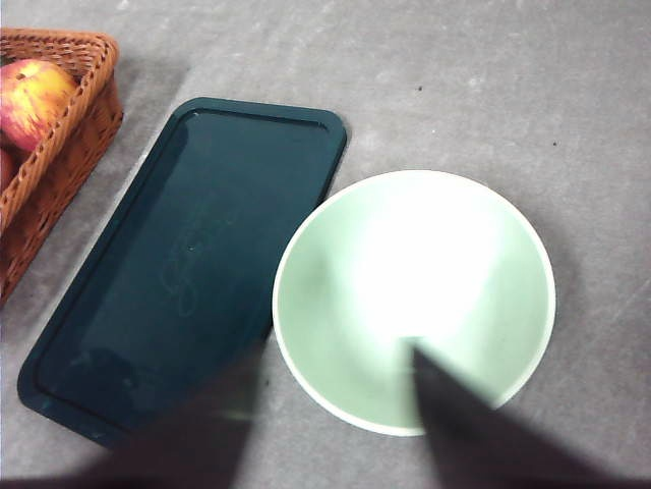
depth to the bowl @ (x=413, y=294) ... 28.4 centimetres.
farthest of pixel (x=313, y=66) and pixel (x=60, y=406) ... Pixel (x=313, y=66).
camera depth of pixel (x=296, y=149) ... 35.1 centimetres.
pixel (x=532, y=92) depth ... 32.5 centimetres.
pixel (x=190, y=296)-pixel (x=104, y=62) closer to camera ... Pixel (x=190, y=296).
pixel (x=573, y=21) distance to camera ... 34.3 centimetres.
